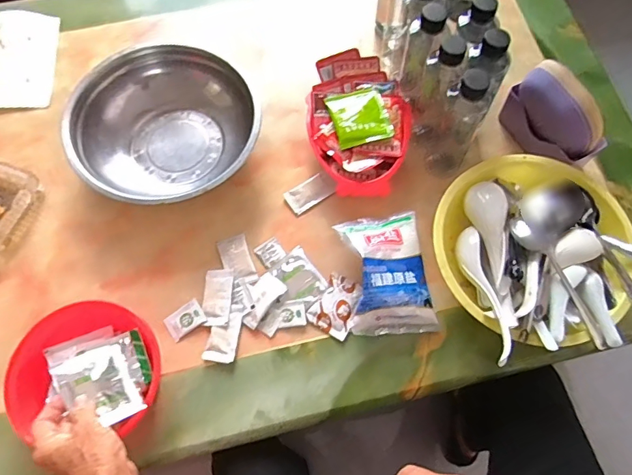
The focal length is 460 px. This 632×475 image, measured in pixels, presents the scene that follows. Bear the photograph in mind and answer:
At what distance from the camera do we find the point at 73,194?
673mm

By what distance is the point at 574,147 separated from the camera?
604 mm

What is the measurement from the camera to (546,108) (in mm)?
605

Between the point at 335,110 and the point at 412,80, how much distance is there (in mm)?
184

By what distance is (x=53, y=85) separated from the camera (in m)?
0.75

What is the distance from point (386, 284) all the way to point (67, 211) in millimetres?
460

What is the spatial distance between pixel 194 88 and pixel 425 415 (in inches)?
39.49

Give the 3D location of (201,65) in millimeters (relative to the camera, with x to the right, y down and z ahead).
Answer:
(-159, -239, 664)

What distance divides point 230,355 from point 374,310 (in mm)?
189

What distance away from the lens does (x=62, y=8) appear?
83.3 cm

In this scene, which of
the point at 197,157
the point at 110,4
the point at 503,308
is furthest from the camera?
the point at 110,4

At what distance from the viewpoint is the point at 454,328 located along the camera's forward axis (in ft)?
1.90

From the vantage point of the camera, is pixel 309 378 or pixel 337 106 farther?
pixel 337 106

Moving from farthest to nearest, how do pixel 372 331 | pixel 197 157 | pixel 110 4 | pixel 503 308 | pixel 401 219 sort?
pixel 110 4
pixel 197 157
pixel 401 219
pixel 372 331
pixel 503 308

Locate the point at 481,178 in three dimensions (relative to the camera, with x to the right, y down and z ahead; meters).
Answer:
(0.228, -0.079, 0.622)

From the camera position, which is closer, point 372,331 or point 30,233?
point 372,331

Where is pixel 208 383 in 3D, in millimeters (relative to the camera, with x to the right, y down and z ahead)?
(-134, 184, 570)

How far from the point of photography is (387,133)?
64.1 centimetres

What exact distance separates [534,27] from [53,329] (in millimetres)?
866

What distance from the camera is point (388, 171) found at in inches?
25.08

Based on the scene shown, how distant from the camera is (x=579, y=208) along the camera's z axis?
58.5cm

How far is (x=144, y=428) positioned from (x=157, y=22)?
2.131 ft

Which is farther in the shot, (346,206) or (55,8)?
(55,8)
